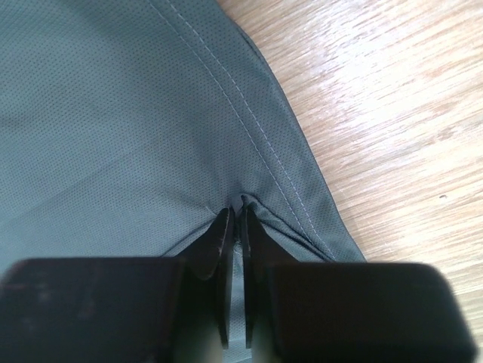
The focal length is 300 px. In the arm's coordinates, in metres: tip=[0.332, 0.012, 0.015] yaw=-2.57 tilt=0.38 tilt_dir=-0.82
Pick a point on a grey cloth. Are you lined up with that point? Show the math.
Grey cloth: at (146, 116)
Spot straight below the gripper: (237, 213)
Error right in the image ≈ -0.040 m
Error up in the image ≈ 0.050 m
Image right, in the arm's axes = (cos(yaw), sin(yaw)) = (cos(-2.57), sin(-2.57)) = (-0.841, -0.541)
Image up, in the arm's axes = (-sin(yaw), cos(yaw)) = (0.541, -0.841)
Move = error right × image right + error up × image up = -0.040 × (-0.841, -0.541) + 0.050 × (0.541, -0.841) = (0.061, -0.020) m
Goal = tip + move = (0.332, 0.012) + (0.061, -0.020) = (0.393, -0.008) m
Length of the move = √(0.061² + (-0.020)²) = 0.064 m
Lined up (within 0.02 m)? 0.064 ≥ 0.02, so no
